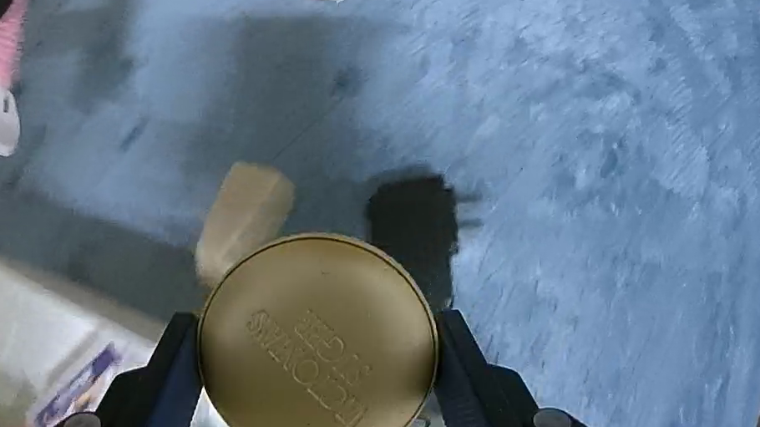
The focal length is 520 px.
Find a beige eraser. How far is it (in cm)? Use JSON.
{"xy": [252, 205], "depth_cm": 21.9}
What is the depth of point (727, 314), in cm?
18.5
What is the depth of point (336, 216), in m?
0.24
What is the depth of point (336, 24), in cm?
27.2
